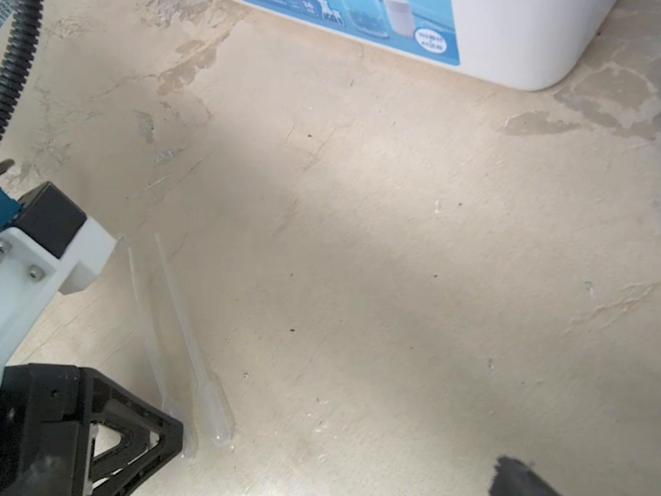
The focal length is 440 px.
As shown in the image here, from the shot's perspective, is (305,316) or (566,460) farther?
(305,316)

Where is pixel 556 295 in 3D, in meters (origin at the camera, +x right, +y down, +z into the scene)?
(0.102, 0.020, 0.215)

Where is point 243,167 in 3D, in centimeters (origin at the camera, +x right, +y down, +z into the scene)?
(-6.1, -5.2, 29.4)

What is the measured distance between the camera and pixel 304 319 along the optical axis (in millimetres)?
248

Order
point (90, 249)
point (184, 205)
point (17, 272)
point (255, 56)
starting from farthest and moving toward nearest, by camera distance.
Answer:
1. point (255, 56)
2. point (184, 205)
3. point (90, 249)
4. point (17, 272)

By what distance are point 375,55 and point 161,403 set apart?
0.809ft

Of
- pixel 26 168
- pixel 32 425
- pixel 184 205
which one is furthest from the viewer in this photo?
pixel 26 168

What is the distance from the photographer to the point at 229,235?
0.281 metres

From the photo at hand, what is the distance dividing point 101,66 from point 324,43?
0.742ft

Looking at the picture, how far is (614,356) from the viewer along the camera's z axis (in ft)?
0.662

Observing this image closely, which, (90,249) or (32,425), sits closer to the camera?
(32,425)

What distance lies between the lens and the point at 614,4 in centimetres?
24.8

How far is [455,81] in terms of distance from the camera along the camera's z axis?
0.263m

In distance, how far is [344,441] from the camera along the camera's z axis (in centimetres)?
22.1

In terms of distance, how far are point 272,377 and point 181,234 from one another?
117mm

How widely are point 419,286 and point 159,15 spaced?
0.328 metres

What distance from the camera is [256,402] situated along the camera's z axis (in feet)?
0.790

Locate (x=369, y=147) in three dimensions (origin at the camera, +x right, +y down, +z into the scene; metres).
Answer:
(0.022, -0.057, 0.269)

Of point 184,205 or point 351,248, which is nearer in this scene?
point 351,248

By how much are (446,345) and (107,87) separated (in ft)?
1.140

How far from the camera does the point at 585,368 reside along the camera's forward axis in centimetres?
20.3

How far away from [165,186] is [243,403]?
160mm

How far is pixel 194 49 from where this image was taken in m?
0.348
